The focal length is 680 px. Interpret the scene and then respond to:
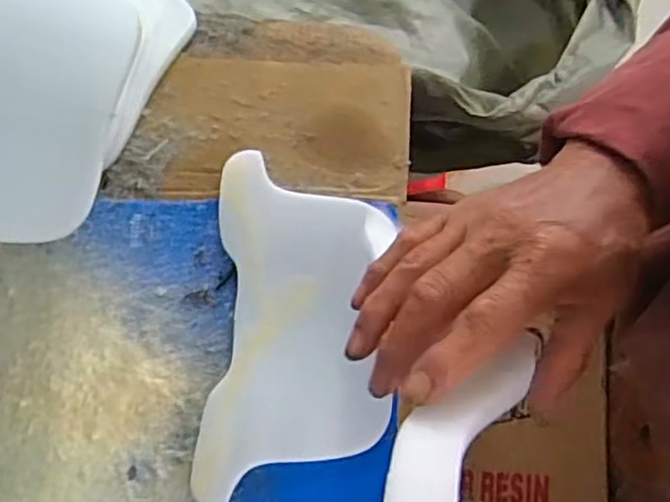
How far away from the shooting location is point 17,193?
0.467m

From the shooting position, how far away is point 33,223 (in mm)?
470

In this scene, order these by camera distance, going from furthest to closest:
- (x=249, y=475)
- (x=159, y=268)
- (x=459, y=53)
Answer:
(x=459, y=53) → (x=159, y=268) → (x=249, y=475)

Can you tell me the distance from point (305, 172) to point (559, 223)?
0.940ft

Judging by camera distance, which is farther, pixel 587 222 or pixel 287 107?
pixel 287 107

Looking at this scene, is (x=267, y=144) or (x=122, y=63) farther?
(x=267, y=144)

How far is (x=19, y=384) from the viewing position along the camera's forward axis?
509 mm

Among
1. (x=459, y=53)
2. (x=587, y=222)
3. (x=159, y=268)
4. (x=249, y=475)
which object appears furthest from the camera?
(x=459, y=53)

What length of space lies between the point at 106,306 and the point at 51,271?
52mm

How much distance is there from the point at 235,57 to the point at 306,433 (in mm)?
318

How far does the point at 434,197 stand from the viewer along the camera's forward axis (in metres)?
0.661

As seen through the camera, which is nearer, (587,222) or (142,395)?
(587,222)

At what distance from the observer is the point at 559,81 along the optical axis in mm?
708

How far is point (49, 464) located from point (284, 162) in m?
0.282

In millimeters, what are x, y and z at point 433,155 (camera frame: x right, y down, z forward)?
(119, -115, 816)

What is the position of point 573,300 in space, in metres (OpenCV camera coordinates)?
(0.110, 0.023, 0.307)

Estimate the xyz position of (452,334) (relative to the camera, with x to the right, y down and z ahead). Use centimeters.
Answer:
(4.9, 3.5, 27.7)

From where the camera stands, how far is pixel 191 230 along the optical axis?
53.9cm

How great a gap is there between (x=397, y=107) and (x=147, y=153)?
208 mm

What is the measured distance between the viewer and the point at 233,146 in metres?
0.560

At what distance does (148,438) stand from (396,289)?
0.274 meters

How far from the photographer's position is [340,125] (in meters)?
0.570

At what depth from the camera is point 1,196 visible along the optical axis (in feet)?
1.523
